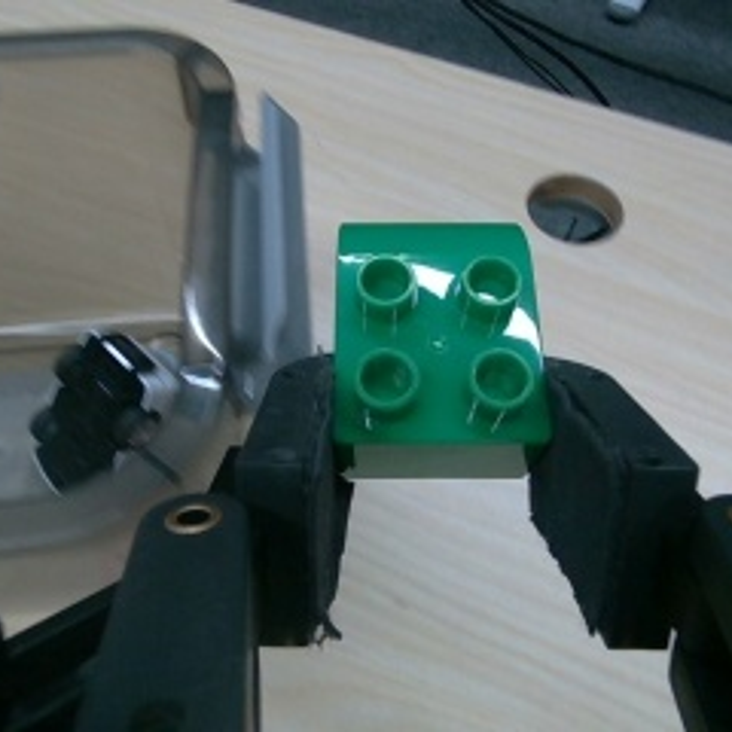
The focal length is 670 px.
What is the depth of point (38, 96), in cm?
21.7
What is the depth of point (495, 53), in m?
1.461
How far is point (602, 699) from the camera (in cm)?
22.5
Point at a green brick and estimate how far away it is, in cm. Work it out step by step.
Pixel: (440, 401)
Endpoints: (337, 350), (541, 350)
Size in pixels = 541 - 337 = 204 px
Physical size: about 3.0 cm
Depth = focal length * physical size / size in pixels = 670 * 3.0 / 204 = 9.9 cm
